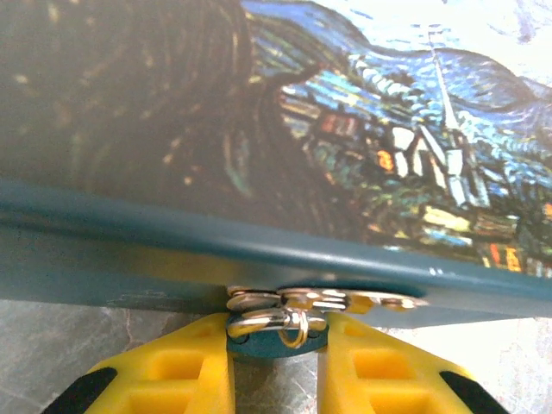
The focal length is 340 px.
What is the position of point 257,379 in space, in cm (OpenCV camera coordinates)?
(-0.4, 5.0, 9.8)

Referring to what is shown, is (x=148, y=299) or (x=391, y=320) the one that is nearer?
(x=148, y=299)

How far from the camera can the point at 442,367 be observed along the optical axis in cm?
6.4

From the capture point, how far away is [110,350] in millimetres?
85

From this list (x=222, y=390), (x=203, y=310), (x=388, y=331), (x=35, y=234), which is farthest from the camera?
(x=388, y=331)

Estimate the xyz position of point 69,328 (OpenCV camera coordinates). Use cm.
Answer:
(-5.0, 3.0, 8.3)

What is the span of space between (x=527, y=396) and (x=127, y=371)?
163mm

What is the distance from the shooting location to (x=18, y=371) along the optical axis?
7.6 centimetres

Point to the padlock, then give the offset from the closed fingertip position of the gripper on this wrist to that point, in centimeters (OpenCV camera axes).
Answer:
(278, 342), offset (0.0, -0.2, -1.2)

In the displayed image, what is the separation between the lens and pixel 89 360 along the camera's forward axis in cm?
8.3

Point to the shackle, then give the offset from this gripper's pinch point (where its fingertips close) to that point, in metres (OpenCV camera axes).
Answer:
(259, 325), offset (-0.004, -0.009, -0.020)

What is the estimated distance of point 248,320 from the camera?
7.4 centimetres

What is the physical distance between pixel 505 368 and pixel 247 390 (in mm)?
117

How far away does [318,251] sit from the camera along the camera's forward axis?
54 mm

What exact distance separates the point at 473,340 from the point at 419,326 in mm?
39

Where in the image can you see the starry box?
(259, 129)

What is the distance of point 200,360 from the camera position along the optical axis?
6.8cm

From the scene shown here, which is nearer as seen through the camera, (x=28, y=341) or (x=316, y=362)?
(x=28, y=341)

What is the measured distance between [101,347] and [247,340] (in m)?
0.037

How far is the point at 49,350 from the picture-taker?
3.15 inches
